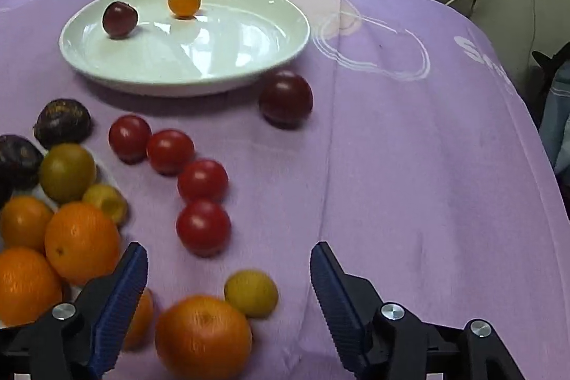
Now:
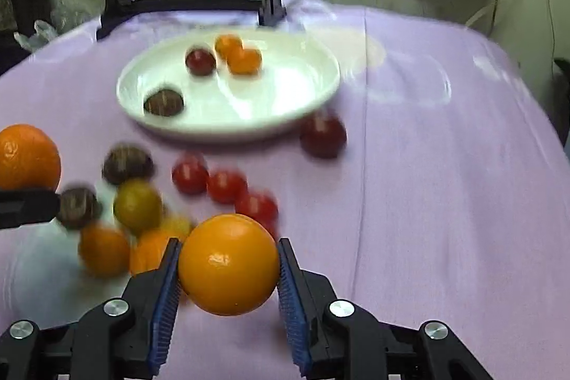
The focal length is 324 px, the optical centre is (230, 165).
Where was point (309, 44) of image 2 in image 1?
[277, 1]
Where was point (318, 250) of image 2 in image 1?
[274, 228]
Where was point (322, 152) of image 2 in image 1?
[284, 119]
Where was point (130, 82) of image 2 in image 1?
[75, 31]
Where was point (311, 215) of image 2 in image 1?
[266, 190]
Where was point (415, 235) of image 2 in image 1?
[384, 222]
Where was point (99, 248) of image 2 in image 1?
[20, 222]
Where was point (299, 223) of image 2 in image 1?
[252, 196]
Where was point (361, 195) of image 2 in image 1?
[325, 171]
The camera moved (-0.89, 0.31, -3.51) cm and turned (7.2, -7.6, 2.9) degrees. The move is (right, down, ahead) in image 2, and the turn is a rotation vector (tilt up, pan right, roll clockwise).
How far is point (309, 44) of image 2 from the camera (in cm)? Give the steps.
Match in image 1: (277, 1)
Lens distortion: too large to triangulate
Depth ≈ 39.6 cm
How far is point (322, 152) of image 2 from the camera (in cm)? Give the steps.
Match in image 1: (284, 119)
Lens distortion: small
Corrected for the turn = (284, 119) rotated by (-7.2, 7.6, -2.9) degrees = (327, 155)
Shift in x = 327 - 322 = 5 px, too small to triangulate
Depth ≈ 27.1 cm
